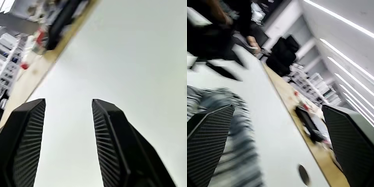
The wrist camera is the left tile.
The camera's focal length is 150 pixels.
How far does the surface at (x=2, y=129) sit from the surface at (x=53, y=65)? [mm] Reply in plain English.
From the surface at (x=53, y=65) to the surface at (x=2, y=129) it is 420 mm.

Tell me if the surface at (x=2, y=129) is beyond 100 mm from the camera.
No.

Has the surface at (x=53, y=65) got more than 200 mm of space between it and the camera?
Yes.

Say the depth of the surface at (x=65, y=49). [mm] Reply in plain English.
In this image, the depth of the surface at (x=65, y=49) is roughly 432 mm.

